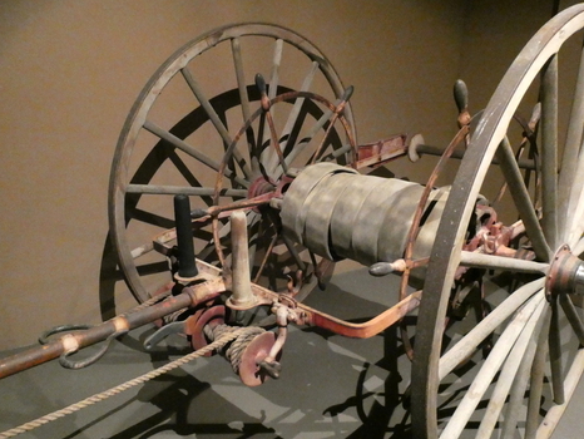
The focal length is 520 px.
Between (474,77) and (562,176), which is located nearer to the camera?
(562,176)

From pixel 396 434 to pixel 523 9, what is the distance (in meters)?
1.94

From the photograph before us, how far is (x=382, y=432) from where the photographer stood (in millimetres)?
1546

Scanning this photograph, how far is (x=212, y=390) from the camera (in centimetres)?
170

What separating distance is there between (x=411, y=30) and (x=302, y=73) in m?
0.67

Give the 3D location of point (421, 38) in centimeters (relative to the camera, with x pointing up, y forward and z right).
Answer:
(87, 256, 62)

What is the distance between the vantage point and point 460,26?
8.83 ft

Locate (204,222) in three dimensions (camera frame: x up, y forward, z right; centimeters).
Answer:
(-1, 155, -26)

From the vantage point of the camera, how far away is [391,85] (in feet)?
8.39

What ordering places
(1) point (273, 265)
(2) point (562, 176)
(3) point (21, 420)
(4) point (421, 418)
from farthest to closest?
1. (1) point (273, 265)
2. (3) point (21, 420)
3. (2) point (562, 176)
4. (4) point (421, 418)

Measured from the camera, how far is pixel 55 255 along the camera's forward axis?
190 cm

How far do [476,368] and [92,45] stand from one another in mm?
1714

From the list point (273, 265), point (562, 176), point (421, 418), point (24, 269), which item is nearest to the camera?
point (421, 418)

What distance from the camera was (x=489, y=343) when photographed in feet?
5.81

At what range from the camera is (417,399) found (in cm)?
84

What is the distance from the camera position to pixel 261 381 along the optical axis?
115cm

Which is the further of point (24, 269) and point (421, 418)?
point (24, 269)

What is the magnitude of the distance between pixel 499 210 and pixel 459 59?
2.63 ft

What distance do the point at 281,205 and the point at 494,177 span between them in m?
1.48

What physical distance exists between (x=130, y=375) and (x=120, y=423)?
0.81 feet

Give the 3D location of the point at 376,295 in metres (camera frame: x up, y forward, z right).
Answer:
(-0.35, 2.42, 0.39)

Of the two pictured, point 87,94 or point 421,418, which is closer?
point 421,418

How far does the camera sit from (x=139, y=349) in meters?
1.93
